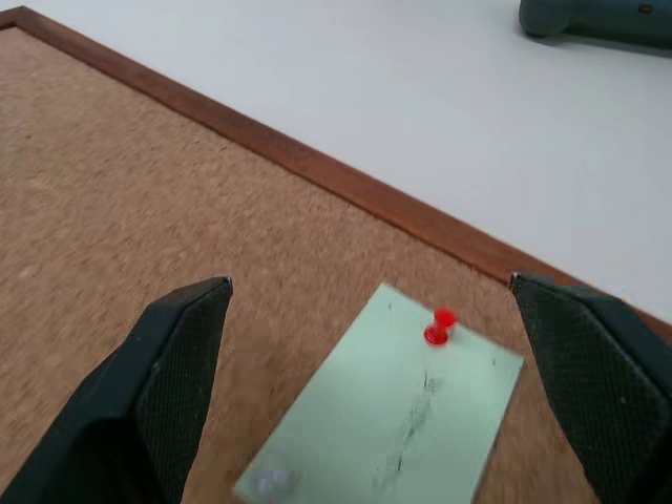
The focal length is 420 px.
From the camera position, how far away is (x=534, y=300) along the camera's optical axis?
9.1 centimetres

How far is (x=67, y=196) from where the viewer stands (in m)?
0.159

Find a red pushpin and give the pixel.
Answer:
(439, 326)

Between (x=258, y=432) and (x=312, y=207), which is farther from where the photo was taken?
(x=312, y=207)

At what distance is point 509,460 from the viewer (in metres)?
0.109

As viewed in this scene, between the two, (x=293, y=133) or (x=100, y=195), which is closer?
(x=100, y=195)

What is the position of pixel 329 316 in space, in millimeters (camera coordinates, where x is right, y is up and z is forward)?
(-1, -21, 134)

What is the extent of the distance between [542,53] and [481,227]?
21.1 cm

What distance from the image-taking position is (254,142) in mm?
188

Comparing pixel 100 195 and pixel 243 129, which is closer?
pixel 100 195

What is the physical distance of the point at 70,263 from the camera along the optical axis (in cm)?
14.0

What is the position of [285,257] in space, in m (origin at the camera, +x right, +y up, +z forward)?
(-0.016, -0.002, 0.148)

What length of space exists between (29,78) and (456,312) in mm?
240

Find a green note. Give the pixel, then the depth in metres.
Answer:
[390,408], 0.115 metres

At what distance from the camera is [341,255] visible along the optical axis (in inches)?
5.93

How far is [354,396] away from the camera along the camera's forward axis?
117 millimetres

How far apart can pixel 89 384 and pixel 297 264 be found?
0.091m

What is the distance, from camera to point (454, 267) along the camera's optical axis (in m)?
0.151
